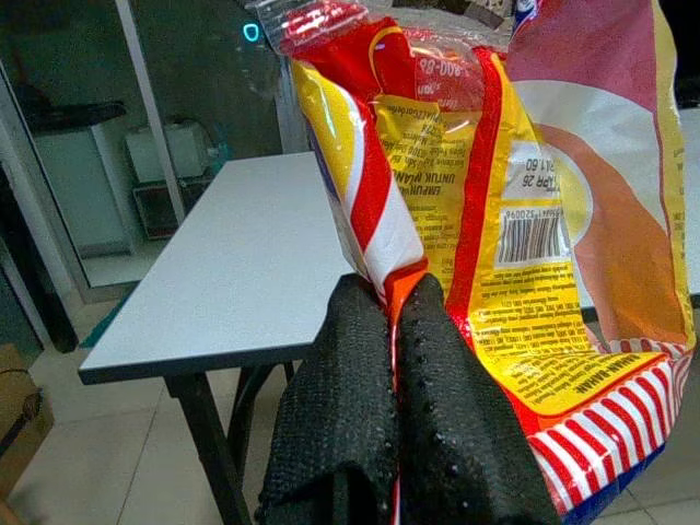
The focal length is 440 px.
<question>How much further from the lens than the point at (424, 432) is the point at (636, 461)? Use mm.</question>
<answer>41</answer>
